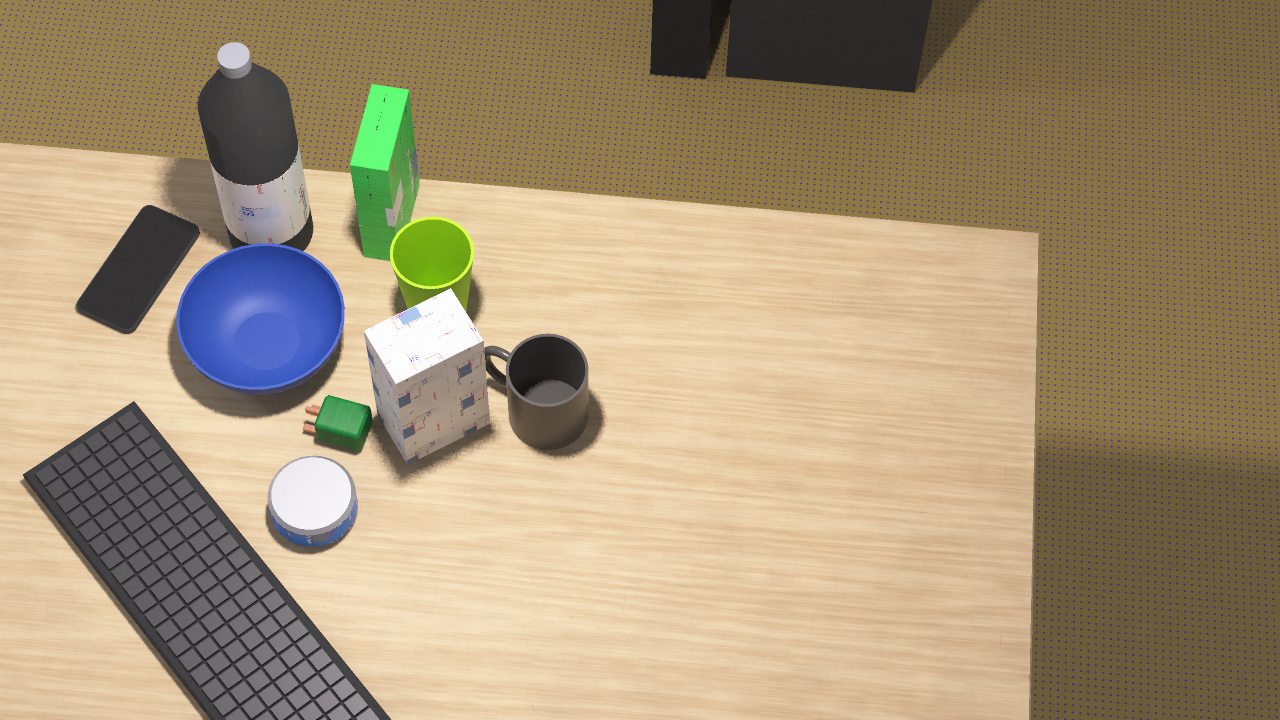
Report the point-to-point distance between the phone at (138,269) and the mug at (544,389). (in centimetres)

about 44 cm

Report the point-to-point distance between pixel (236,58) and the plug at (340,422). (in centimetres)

about 37 cm

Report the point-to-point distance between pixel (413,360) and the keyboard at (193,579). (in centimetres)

about 31 cm

